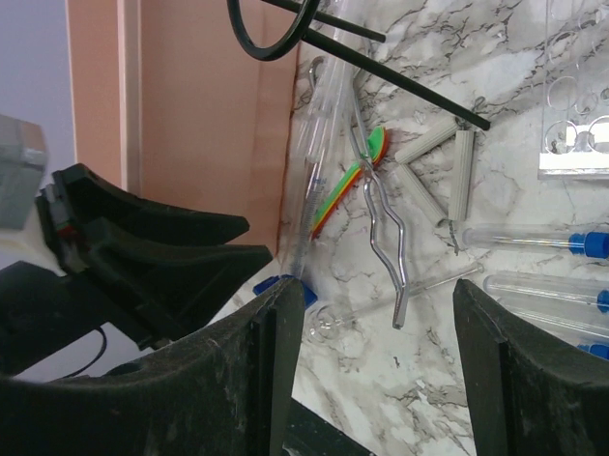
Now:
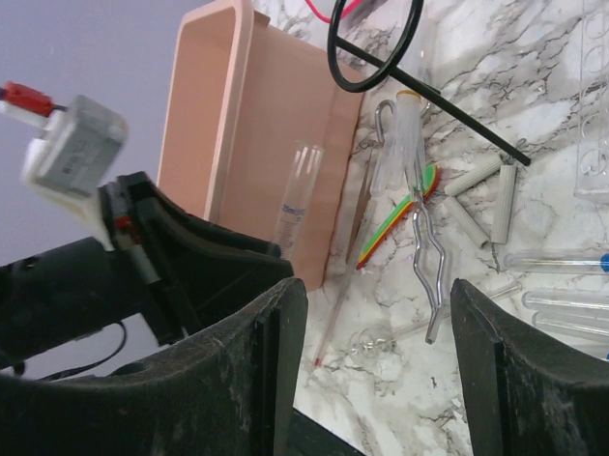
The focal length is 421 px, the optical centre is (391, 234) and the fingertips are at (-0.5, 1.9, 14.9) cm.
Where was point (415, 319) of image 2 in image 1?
[373, 297]
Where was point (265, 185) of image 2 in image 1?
[193, 157]
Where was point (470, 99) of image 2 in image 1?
[419, 47]
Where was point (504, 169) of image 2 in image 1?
[460, 135]
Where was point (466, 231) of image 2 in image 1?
[420, 206]
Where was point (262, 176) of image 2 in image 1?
[187, 149]
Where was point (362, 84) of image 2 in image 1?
[273, 50]
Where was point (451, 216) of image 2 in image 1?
[405, 187]
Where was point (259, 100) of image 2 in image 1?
[168, 57]
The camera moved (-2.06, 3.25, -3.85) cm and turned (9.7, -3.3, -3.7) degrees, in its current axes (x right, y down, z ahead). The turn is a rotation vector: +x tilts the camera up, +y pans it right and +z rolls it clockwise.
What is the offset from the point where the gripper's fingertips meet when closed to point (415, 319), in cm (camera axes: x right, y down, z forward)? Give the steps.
Match in image 1: (373, 297)
Lens distortion: small
With the camera's turn undone = (373, 297) rotated by (-9.7, 3.3, 3.7) degrees = (391, 372)
Parallax in y = 372 − 319 = 53 px
Pixels from centre = 372 − 234 = 138 px
Depth = (focal length × move down − pixels from centre × move ahead) / parallax = (421 × 3.25 − 138 × (-3.85)) / 53 = (1368.25 − (-531.3)) / 53 = 1899.55 / 53 = 35.8 cm
Right of the camera = (x − centre x) × depth / focal length = (415 − 391) × 35.8 / 421 = 2.0 cm
Down from the camera = (y − centre y) × depth / focal length = (319 − 234) × 35.8 / 421 = 7.2 cm
From the fingertips = (right, down, depth) − fingertips = (2.0, 7.2, 35.8) − (-0.5, 1.9, 14.9) = (2.5, 5.3, 20.9) cm
Would closing now pinch that exact spot? no
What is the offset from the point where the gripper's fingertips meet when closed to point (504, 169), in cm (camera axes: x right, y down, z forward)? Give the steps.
Match in image 1: (460, 135)
Lens distortion: small
With the camera's turn undone = (460, 135) rotated by (-9.7, 3.3, 3.7) degrees = (487, 213)
Parallax in y = 213 − 169 = 44 px
Pixels from centre = 213 − 234 = -21 px
Depth = (focal length × move down − pixels from centre × move ahead) / parallax = (421 × 3.25 − (-21) × (-3.85)) / 44 = (1368.25 − 80.85) / 44 = 1287.4 / 44 = 29.3 cm
Right of the camera = (x − centre x) × depth / focal length = (504 − 391) × 29.3 / 421 = 7.9 cm
Down from the camera = (y − centre y) × depth / focal length = (169 − 234) × 29.3 / 421 = -4.5 cm
From the fingertips = (right, down, depth) − fingertips = (7.9, -4.5, 29.3) − (-0.5, 1.9, 14.9) = (8.4, -6.4, 14.4) cm
Would closing now pinch that exact spot? no
